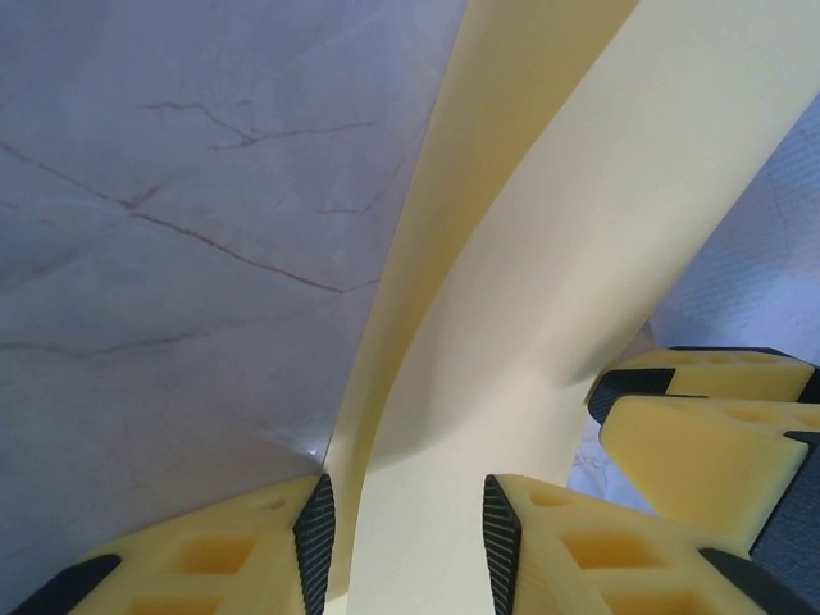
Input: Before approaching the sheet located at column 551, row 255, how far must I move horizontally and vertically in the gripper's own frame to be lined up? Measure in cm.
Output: right 2.8 cm; up 3.8 cm
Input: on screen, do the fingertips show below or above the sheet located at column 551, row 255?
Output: below
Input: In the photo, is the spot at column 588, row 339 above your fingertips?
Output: yes
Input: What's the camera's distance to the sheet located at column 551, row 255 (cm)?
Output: approx. 9.9 cm
